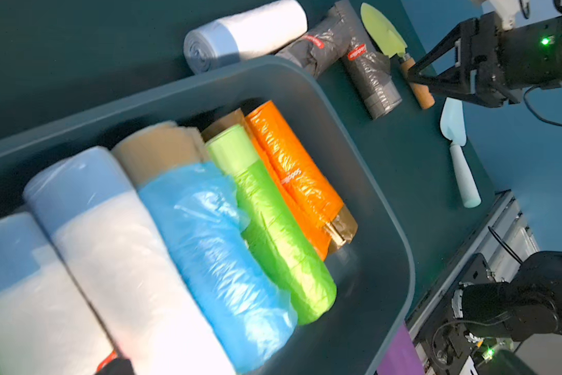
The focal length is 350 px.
Suppose the image is a map with north at the top. Is the green roll located at column 284, row 253 north of the white roll located at column 253, row 33?
=> no
With image rows numbered from the top starting at zero, is the row number of the green roll located at column 284, row 253 larger than that of the white roll located at column 253, row 33?
=> yes
